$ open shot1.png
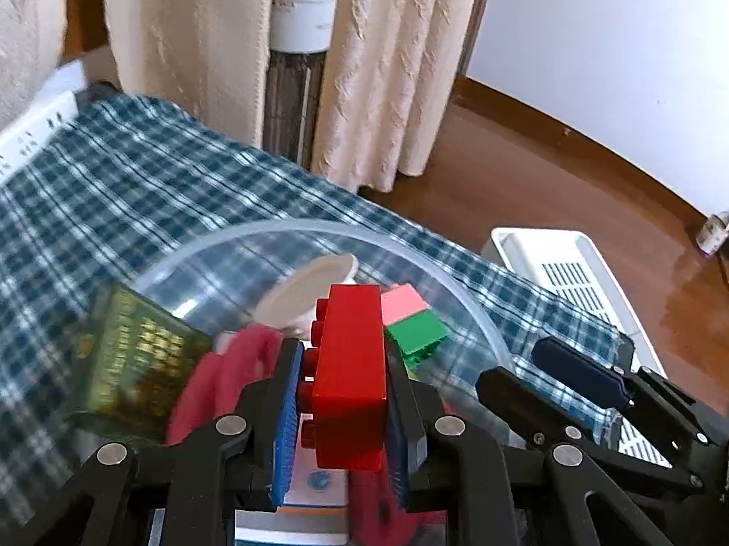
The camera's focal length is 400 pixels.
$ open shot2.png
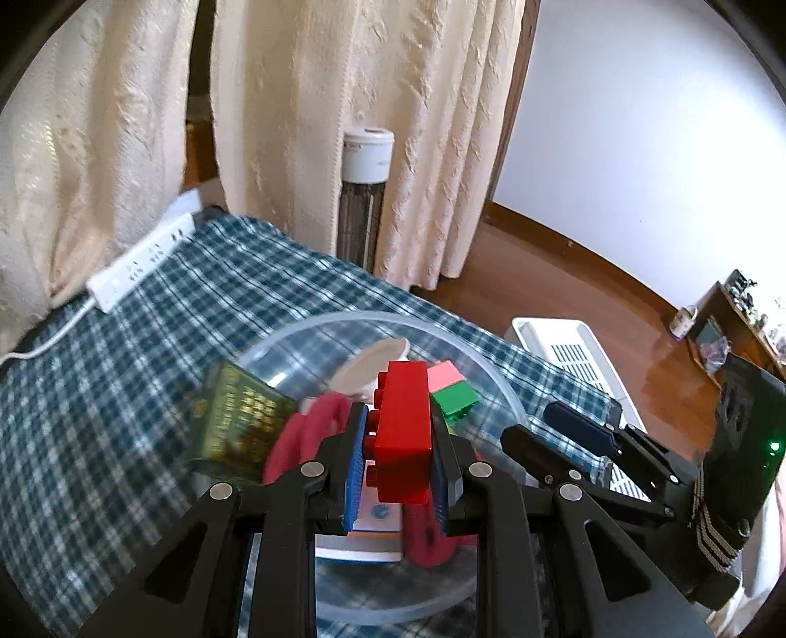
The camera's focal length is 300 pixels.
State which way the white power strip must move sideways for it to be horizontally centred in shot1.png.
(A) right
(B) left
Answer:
(A)
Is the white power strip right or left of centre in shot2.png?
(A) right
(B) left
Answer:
(B)
